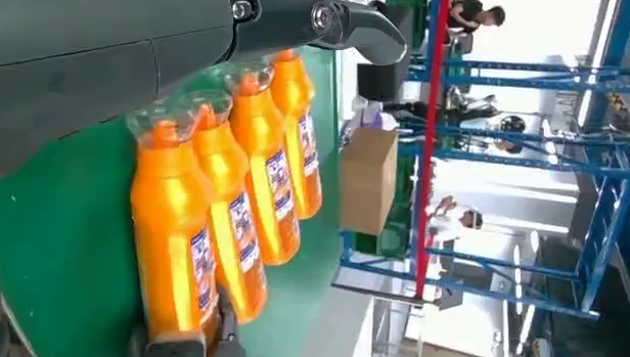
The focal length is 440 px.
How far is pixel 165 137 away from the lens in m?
0.387

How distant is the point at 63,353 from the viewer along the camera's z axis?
369 millimetres

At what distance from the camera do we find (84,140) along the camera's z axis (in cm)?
35.9

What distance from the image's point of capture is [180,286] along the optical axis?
414 mm

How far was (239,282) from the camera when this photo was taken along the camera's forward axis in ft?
1.725

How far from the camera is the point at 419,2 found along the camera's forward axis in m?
2.415

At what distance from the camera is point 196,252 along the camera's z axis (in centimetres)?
42.2

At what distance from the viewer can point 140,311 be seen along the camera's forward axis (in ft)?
1.514

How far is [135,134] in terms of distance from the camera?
39.6 centimetres
